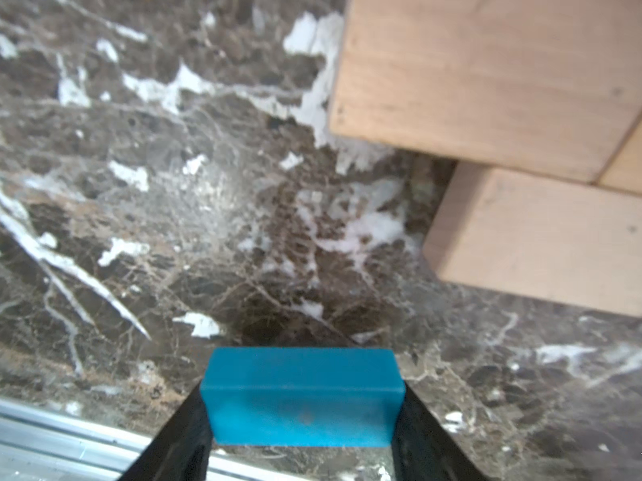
pixel (96, 242) z distance from camera (inches) = 3
nearer item, the blue block at (302, 399) vs the wooden block at (502, 83) = wooden block
farther from viewpoint pixel (484, 357) vs pixel (187, 178) = pixel (484, 357)
distance camera to pixel (120, 145) (inches) = 3
pixel (266, 209) depth estimate (inches) = 3
